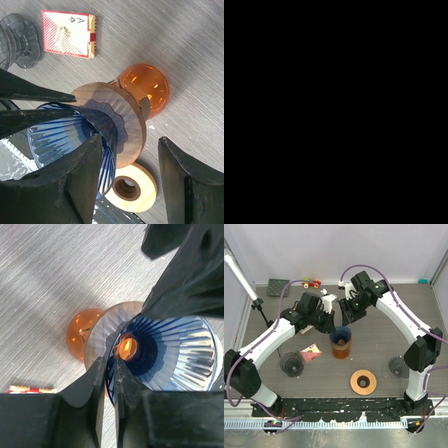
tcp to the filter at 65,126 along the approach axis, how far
3.5 centimetres

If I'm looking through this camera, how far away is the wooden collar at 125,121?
19.7 centimetres

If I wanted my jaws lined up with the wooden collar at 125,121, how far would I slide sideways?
left by 0.5 centimetres

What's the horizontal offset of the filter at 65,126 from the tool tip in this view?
left by 6.4 centimetres

